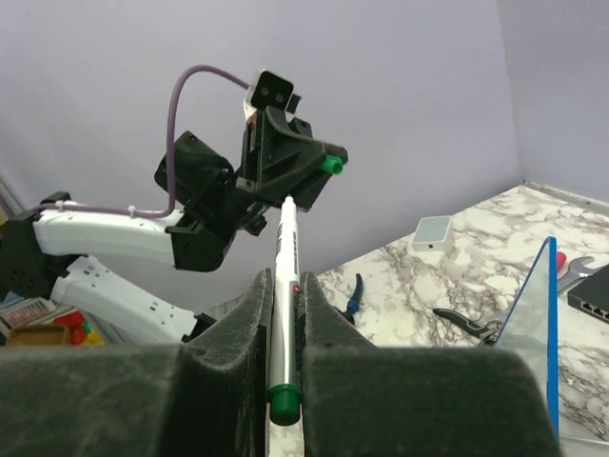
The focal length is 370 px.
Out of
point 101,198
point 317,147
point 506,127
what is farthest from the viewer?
point 506,127

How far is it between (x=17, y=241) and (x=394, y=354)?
56.4 cm

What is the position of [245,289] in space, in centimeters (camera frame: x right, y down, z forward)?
(-14.5, 13.8, 88.3)

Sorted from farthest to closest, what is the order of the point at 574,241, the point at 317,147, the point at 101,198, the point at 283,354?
the point at 101,198
the point at 574,241
the point at 317,147
the point at 283,354

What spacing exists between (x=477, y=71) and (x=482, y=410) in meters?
0.916

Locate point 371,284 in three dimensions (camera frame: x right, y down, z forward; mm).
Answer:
(129, 106, 751)

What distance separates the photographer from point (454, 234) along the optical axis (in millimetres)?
793

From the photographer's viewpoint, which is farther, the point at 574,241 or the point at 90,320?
the point at 90,320

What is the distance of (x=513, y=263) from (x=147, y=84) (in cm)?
73.3

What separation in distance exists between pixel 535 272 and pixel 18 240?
1.985ft

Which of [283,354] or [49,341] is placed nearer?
[283,354]

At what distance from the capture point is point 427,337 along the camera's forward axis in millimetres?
583

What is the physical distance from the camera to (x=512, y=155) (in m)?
0.894

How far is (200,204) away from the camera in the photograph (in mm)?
437

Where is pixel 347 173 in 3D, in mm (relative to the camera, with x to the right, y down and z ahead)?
(89, -126, 821)

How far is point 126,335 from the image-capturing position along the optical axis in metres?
0.823

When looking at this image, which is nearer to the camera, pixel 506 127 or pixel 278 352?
pixel 278 352

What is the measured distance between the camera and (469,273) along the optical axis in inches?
26.47

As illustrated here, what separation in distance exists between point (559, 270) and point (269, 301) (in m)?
0.639

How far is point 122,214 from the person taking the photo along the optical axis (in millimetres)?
478

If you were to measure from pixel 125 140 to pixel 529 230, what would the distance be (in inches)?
31.24

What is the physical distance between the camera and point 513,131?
0.871 meters

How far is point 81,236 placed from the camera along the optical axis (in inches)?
18.49
